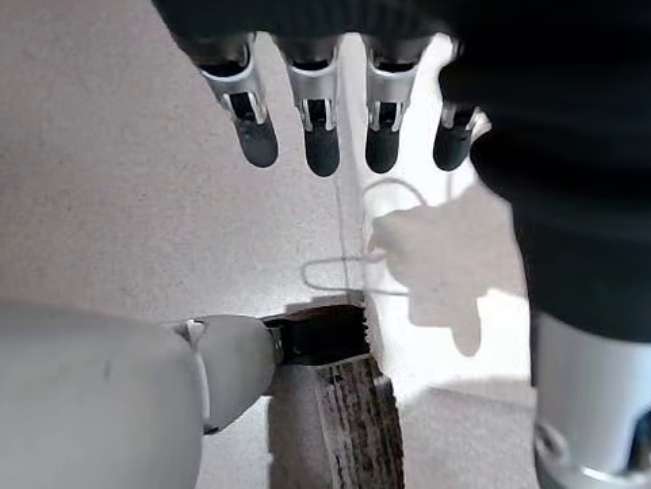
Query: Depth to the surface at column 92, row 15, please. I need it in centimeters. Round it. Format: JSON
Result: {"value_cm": 64}
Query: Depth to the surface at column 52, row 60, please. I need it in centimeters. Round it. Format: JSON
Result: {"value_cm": 62}
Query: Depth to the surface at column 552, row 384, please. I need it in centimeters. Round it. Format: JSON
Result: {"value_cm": 8}
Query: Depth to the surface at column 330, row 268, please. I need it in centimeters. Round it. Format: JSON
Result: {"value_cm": 50}
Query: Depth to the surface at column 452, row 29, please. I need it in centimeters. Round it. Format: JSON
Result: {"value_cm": 7}
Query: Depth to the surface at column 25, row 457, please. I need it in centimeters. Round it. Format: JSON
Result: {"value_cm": 10}
